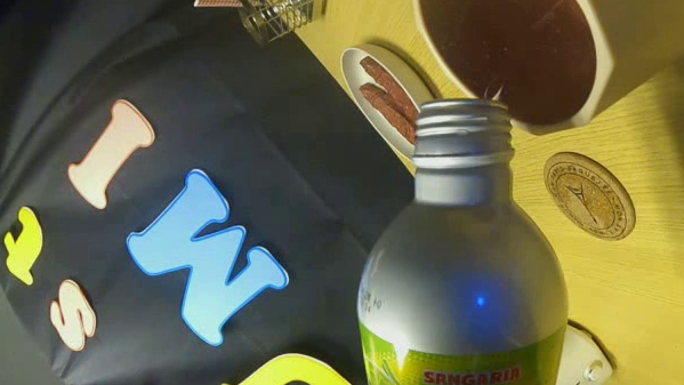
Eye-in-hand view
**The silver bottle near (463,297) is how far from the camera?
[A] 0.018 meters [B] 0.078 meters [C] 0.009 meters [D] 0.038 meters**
[B]

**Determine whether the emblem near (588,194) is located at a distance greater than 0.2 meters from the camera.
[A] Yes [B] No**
[A]

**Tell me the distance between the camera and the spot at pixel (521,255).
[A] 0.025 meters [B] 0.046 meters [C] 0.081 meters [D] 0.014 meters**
[C]

